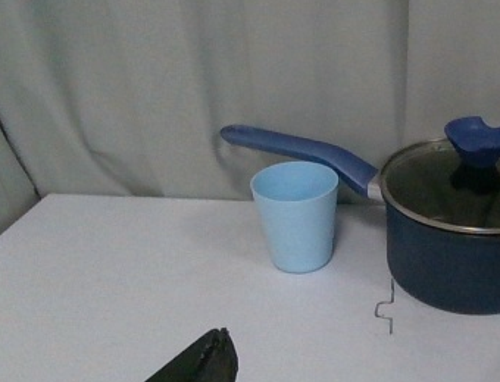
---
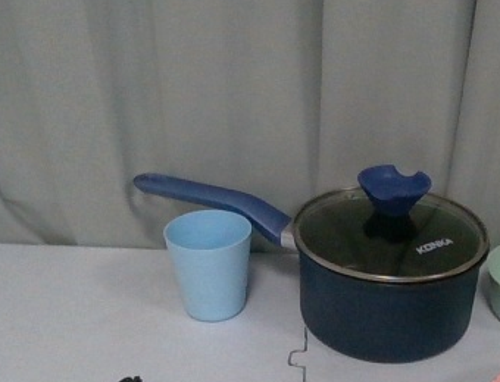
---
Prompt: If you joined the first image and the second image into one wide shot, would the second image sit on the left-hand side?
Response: no

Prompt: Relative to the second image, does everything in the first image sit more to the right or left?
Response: right

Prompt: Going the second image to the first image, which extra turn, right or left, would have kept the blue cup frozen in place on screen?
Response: right

